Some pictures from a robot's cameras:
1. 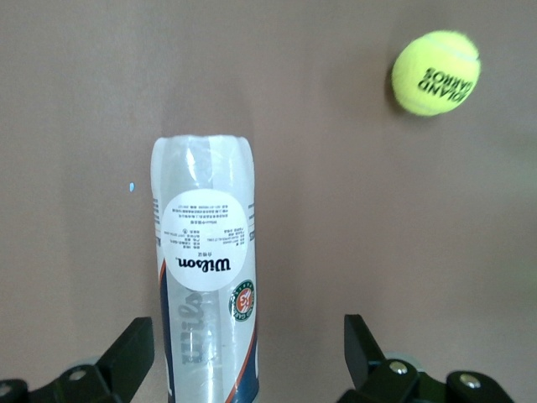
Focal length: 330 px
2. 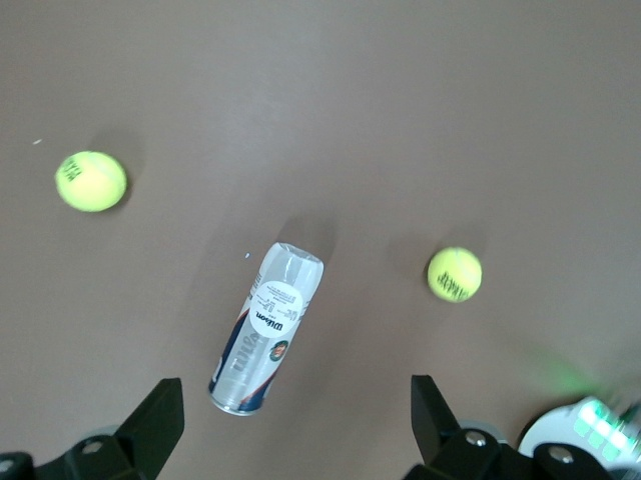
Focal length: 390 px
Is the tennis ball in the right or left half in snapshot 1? right
